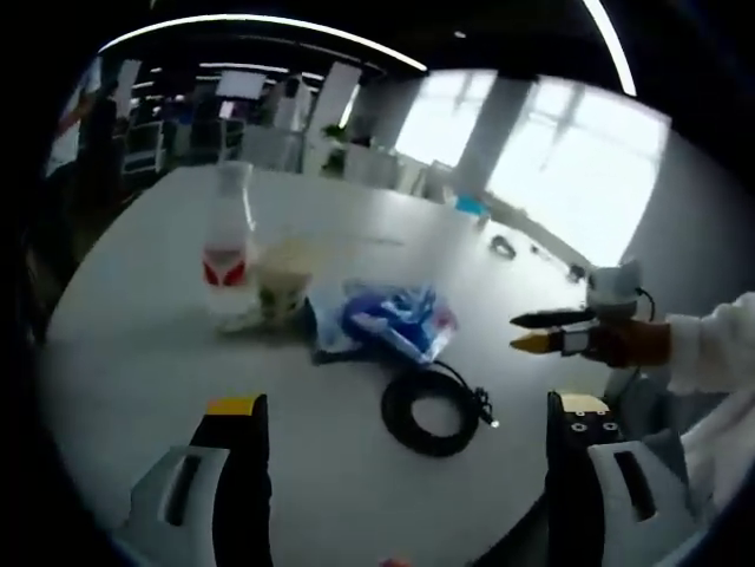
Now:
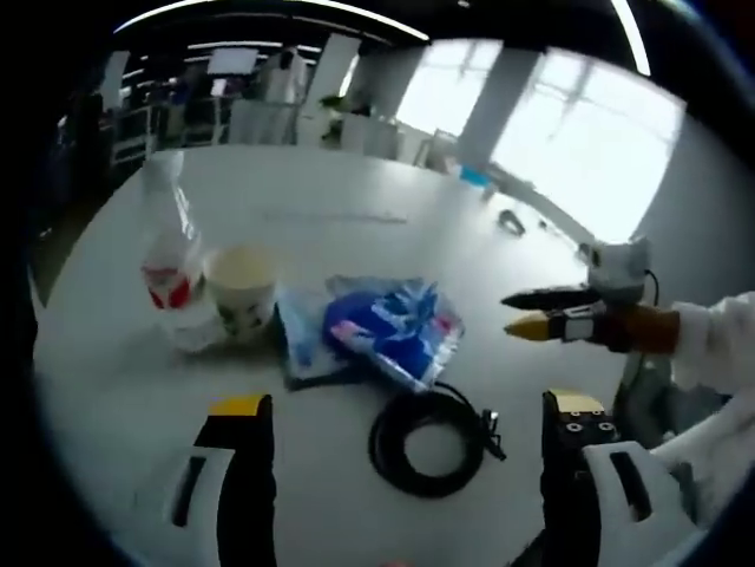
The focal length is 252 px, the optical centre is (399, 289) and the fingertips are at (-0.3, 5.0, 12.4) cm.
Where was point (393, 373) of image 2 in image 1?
[401, 346]
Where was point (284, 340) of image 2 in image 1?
[314, 322]
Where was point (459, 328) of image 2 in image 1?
[454, 322]
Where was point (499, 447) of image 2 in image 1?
[490, 415]
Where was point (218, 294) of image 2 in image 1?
[263, 280]
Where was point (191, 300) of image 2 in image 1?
[242, 281]
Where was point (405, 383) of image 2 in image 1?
[410, 356]
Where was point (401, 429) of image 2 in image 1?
[408, 397]
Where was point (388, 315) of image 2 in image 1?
[395, 310]
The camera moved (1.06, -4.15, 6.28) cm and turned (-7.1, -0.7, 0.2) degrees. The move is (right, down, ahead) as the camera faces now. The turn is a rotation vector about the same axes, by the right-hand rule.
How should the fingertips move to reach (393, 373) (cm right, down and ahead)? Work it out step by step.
Same point in image 1: (401, 346)
Lens distortion: small
Corrected for the turn = (401, 346) rotated by (7.1, 0.7, -0.2) degrees = (404, 314)
Parallax in y = 314 − 373 = -59 px
Pixels from centre = 314 − 289 = 25 px
Depth = (focal length × move down − pixels from centre × move ahead) ÷ parallax = (252 × (-4.15) − 25 × 6.28) ÷ (-59) = (-1045.8 − 157) ÷ (-59) = -1202.8 ÷ (-59) = 20.4 cm
Right of the camera ≈ -0.6 cm
Down from the camera ≈ 7.1 cm
From the fingertips = (right, down, depth) − fingertips = (-0.6, 7.1, 20.4) − (-0.3, 5.0, 12.4) = (-0.3, 2.1, 8.0) cm
Between the fingers? no
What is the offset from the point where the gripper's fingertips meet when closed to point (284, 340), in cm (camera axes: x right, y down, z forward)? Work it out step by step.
Same point in image 1: (314, 322)
Lens distortion: small
Corrected for the turn = (314, 322) rotated by (7.1, 0.7, -0.2) degrees = (318, 291)
Parallax in y = 291 − 340 = -49 px
Pixels from centre = 291 − 289 = 2 px
Depth = (focal length × move down − pixels from centre × move ahead) ÷ parallax = (252 × (-4.15) − 2 × 6.28) ÷ (-49) = (-1045.8 − 12.56) ÷ (-49) = -1058.36 ÷ (-49) = 21.6 cm
Right of the camera ≈ -10.8 cm
Down from the camera ≈ 4.8 cm
From the fingertips = (right, down, depth) − fingertips = (-10.8, 4.8, 21.6) − (-0.3, 5.0, 12.4) = (-10.5, -0.2, 9.2) cm
Between the fingers? no
